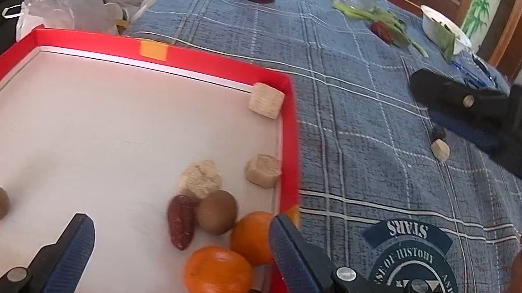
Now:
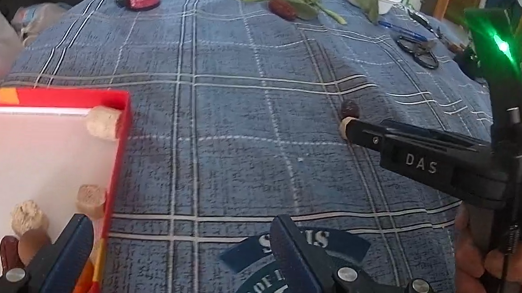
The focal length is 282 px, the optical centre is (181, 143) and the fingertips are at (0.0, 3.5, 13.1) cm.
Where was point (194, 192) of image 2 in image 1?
[341, 177]
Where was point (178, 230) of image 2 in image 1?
[333, 207]
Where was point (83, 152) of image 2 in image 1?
[241, 123]
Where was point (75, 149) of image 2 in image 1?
[232, 119]
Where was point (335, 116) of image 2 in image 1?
[427, 136]
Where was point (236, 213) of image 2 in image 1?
[371, 199]
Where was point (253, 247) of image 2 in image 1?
[383, 229]
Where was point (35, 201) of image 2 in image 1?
[213, 162]
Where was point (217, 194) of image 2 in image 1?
[358, 182]
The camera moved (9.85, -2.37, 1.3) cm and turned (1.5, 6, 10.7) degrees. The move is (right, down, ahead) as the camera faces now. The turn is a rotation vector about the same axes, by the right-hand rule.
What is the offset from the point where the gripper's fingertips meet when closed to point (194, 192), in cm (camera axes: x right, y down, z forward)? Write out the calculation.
Match in image 1: (341, 177)
Lens distortion: too large to triangulate
Depth ≈ 19.3 cm
Right of the camera = (x − centre x) × depth / focal length = (194 − 181) × 19.3 / 282 = 0.9 cm
Down from the camera = (y − centre y) × depth / focal length = (192 − 143) × 19.3 / 282 = 3.4 cm
From the fingertips = (right, down, depth) − fingertips = (0.9, 3.4, 19.3) − (0.0, 3.5, 13.1) = (0.9, -0.1, 6.2) cm
Between the fingers? no
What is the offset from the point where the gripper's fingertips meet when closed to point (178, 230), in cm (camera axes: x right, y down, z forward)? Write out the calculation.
Match in image 1: (333, 207)
Lens distortion: too large to triangulate
Depth ≈ 17.3 cm
Right of the camera ≈ -0.2 cm
Down from the camera ≈ 5.5 cm
From the fingertips = (right, down, depth) − fingertips = (-0.2, 5.5, 17.3) − (0.0, 3.5, 13.1) = (-0.2, 2.0, 4.2) cm
Between the fingers? no
